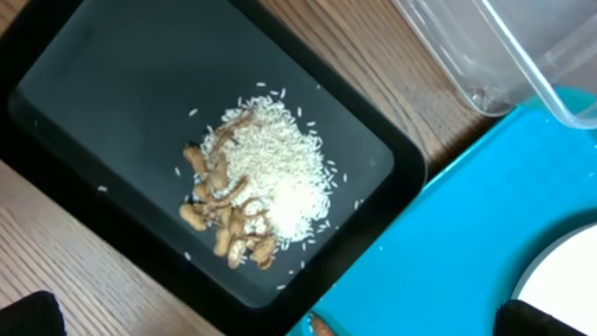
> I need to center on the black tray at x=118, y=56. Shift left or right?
left
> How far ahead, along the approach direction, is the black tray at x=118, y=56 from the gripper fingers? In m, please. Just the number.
0.248
